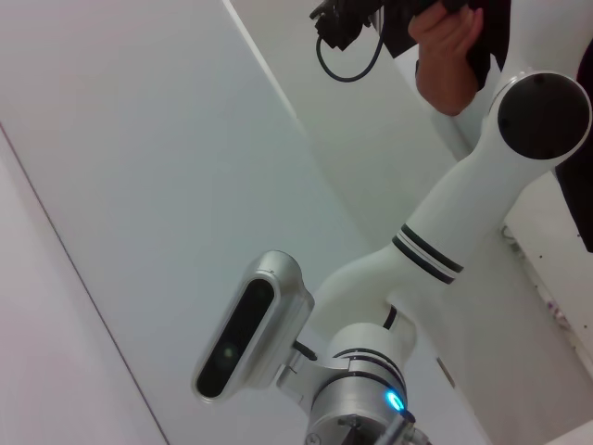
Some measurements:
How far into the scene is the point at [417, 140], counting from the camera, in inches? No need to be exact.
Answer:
About 80 inches.
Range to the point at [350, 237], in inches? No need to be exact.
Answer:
About 30 inches.
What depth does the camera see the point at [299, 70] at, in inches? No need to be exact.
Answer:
About 82 inches.
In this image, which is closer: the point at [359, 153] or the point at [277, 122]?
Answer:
The point at [277, 122].
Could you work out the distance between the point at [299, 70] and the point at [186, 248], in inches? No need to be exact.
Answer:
About 56 inches.
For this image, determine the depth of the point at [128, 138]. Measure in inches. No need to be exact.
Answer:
About 31 inches.
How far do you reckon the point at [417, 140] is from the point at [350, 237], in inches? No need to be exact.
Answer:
About 54 inches.
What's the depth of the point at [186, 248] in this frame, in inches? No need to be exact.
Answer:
About 31 inches.
